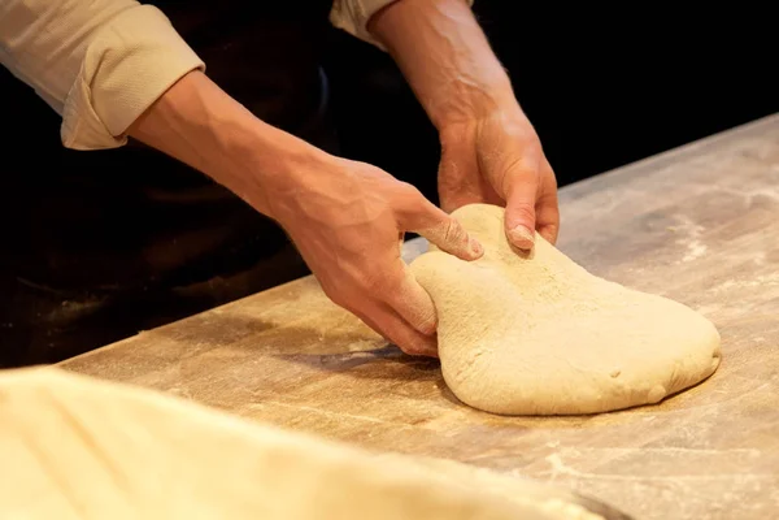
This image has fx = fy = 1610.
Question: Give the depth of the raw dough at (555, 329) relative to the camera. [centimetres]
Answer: Depth: 124.0 cm.

